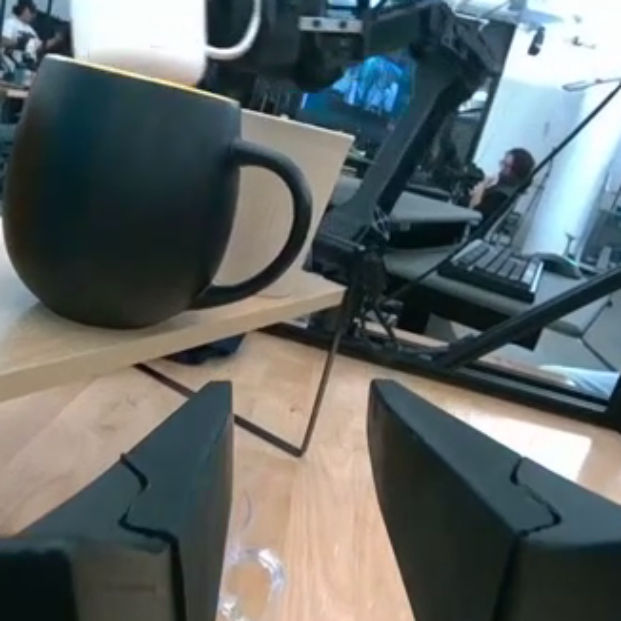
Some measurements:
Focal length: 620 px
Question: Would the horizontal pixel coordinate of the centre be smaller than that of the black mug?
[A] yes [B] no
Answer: B

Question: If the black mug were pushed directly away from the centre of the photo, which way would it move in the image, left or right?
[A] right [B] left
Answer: B

